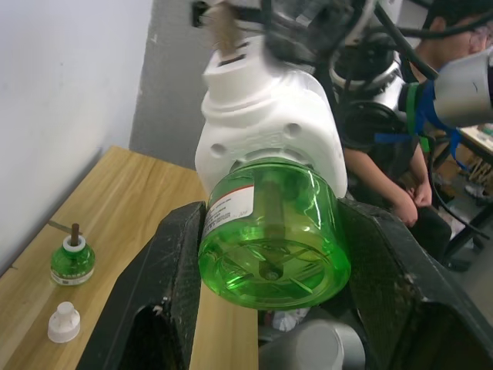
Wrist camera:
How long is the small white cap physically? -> 4.0 centimetres
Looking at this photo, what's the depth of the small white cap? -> 29.8 centimetres
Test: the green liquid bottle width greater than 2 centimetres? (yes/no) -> Yes
